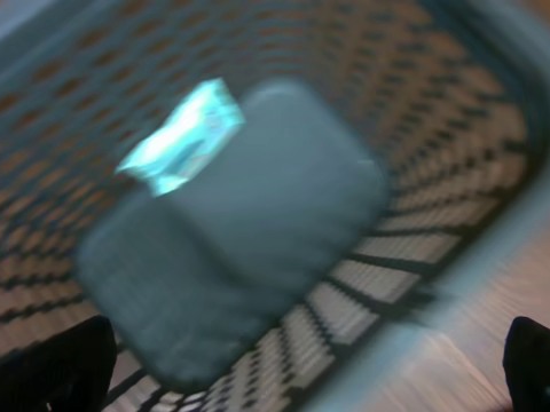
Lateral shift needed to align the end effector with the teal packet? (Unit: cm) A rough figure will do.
left: 13 cm
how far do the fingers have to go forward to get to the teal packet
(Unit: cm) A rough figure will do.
around 31 cm
